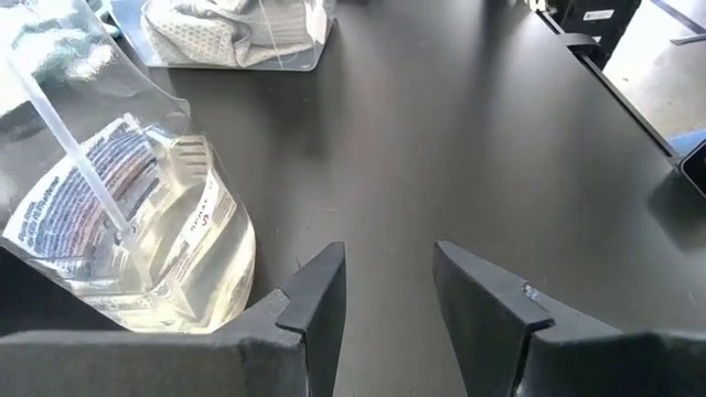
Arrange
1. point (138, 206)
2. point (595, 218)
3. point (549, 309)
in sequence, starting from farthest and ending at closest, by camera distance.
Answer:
1. point (595, 218)
2. point (138, 206)
3. point (549, 309)

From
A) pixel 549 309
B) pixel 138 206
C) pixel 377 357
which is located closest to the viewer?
pixel 549 309

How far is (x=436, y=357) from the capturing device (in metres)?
0.205

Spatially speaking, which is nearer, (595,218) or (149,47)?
(595,218)

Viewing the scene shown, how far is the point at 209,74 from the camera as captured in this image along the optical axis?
0.396 metres

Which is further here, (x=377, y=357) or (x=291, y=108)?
(x=291, y=108)

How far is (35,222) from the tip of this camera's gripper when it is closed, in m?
0.126

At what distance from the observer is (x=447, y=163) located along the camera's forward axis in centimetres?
29.7

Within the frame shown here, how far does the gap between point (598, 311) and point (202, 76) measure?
419 millimetres

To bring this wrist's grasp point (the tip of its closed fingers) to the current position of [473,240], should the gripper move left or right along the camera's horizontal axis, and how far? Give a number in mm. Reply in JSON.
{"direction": "right", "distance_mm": 72}

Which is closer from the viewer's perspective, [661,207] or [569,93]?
[661,207]

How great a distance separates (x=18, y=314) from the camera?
233 millimetres

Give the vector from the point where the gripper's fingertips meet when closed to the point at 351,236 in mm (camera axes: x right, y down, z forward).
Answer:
(-14, 6, 148)

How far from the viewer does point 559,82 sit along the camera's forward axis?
359 millimetres

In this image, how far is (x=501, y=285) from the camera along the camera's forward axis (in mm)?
75

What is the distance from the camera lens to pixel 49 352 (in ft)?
0.112

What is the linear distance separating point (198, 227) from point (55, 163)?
63 millimetres

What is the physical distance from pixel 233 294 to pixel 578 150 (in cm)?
29.2

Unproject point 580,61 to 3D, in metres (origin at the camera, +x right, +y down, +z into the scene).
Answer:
(0.243, -0.152, 0.382)

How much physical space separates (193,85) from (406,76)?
229mm

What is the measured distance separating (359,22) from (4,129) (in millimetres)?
412

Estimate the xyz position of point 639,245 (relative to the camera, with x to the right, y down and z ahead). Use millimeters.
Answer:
(195, 30, 243)

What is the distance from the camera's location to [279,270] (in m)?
0.243

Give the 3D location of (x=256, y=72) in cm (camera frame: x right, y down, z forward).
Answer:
(-11.0, -14.4, 39.3)

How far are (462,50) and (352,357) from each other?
13.80 inches

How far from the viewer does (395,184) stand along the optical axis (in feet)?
0.936

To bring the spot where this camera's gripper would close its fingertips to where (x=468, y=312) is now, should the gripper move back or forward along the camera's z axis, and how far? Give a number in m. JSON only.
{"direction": "back", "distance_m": 0.029}
